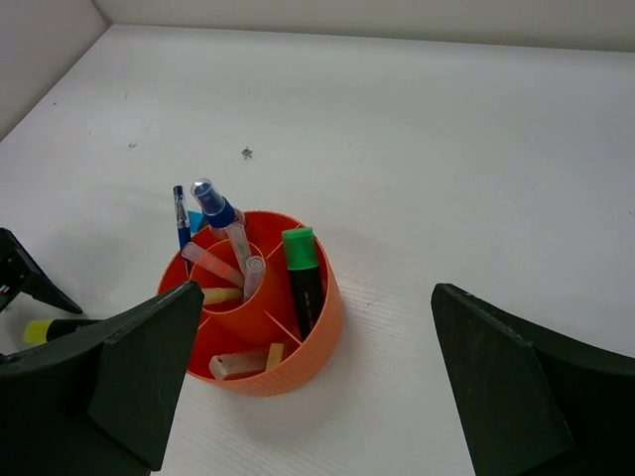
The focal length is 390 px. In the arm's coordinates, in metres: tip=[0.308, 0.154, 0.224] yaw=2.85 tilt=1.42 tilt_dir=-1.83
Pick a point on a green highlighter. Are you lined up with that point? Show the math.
Green highlighter: at (299, 242)
Spot straight below the gripper: (372, 395)
Offset right in the picture ≈ -0.042 m
Offset up in the picture ≈ 0.101 m
Picture right, in the arm's axes = (cos(yaw), sin(yaw)) = (cos(2.85), sin(2.85)) = (-0.958, 0.287)
Picture up, in the arm's axes = (-sin(yaw), cos(yaw)) = (-0.287, -0.958)
Move = offset right · picture right + offset up · picture up = -0.042 · (-0.958, 0.287) + 0.101 · (-0.287, -0.958) = (0.011, -0.109) m
New position = tip + move = (0.308, 0.154) + (0.011, -0.109) = (0.319, 0.045) m
Distance to move = √(0.011² + (-0.109)²) = 0.110 m
Lined up (within 0.02 m)? 0.110 ≥ 0.02, so no
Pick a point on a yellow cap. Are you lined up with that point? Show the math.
Yellow cap: at (36, 329)
Spot straight below the gripper: (372, 395)
Offset right in the picture ≈ -0.366 m
Offset up in the picture ≈ 0.076 m
Picture right, in the arm's axes = (cos(yaw), sin(yaw)) = (cos(2.85), sin(2.85)) = (-0.958, 0.287)
Picture up, in the arm's axes = (-sin(yaw), cos(yaw)) = (-0.287, -0.958)
Move = offset right · picture right + offset up · picture up = -0.366 · (-0.958, 0.287) + 0.076 · (-0.287, -0.958) = (0.329, -0.178) m
New position = tip + move = (0.308, 0.154) + (0.329, -0.178) = (0.637, -0.024) m
Distance to move = √(0.329² + (-0.178)²) = 0.374 m
Lined up (within 0.02 m)? 0.374 ≥ 0.02, so no
